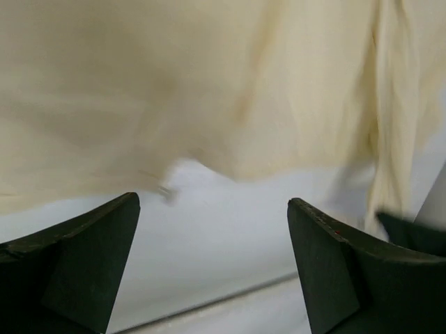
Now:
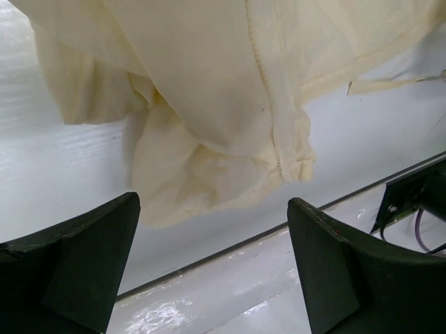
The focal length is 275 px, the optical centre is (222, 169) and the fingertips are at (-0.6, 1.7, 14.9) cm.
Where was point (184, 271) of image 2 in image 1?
[171, 318]
